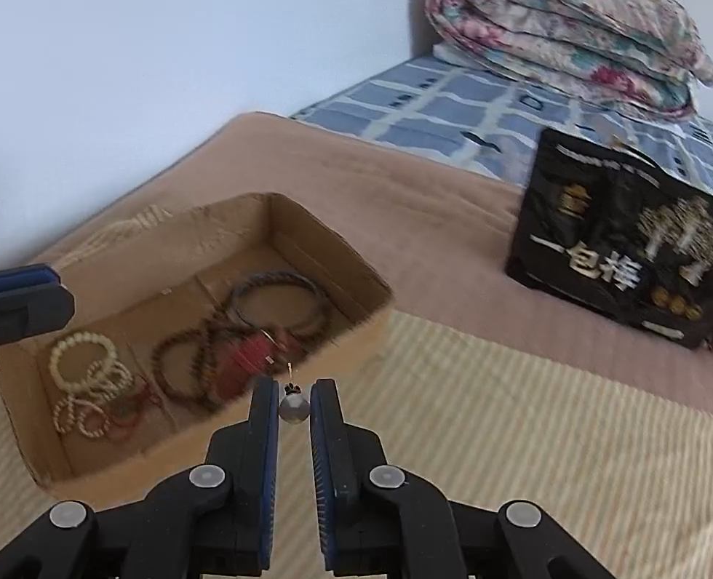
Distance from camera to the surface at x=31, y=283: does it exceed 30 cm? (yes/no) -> No
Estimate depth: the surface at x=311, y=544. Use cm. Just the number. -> 23.4
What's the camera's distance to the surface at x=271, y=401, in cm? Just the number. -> 10.6
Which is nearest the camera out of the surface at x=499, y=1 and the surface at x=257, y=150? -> surface at x=257, y=150
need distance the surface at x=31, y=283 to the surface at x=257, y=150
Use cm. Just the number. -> 46.8
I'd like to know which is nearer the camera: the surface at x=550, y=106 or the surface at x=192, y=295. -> surface at x=192, y=295
